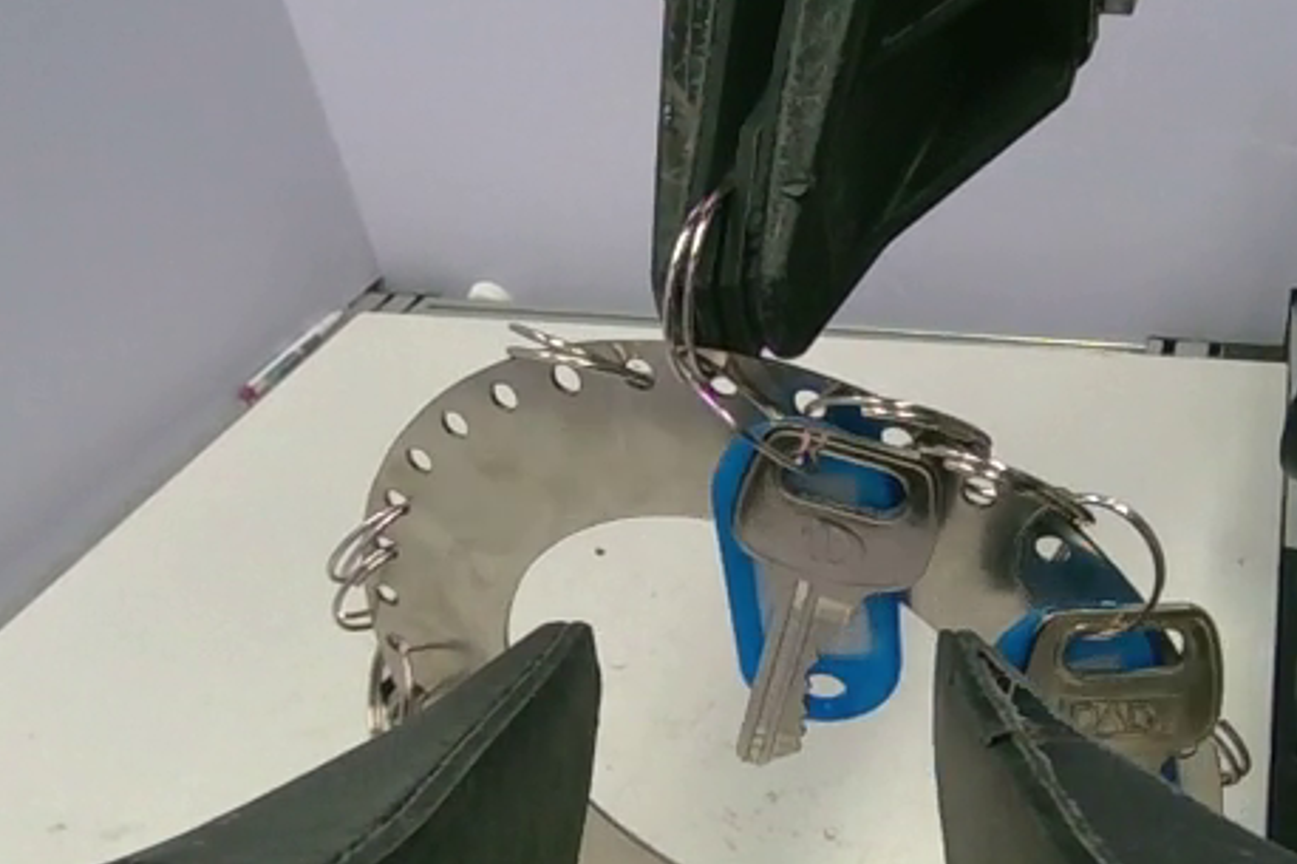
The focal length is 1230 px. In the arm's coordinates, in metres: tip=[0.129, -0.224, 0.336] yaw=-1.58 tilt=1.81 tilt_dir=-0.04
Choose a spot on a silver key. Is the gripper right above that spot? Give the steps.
Silver key: at (839, 553)
Spot straight below the gripper: below the image
Offset right in the image ≈ 0.011 m
Offset up in the image ≈ 0.011 m
Image right, in the arm's axes = (cos(yaw), sin(yaw)) = (cos(-1.58), sin(-1.58)) = (-0.009, -1.000)
Image up, in the arm's axes = (-sin(yaw), cos(yaw)) = (1.000, -0.009)
Move = offset right × image right + offset up × image up = 0.011 × (-0.009, -1.000) + 0.011 × (1.000, -0.009) = (0.011, -0.011) m
Target = tip + move = (0.129, -0.224) + (0.011, -0.011) = (0.140, -0.235) m
Length of the move = √(0.011² + (-0.011)²) = 0.016 m
Lined up (within 0.02 m)? 0.016 < 0.02, so yes
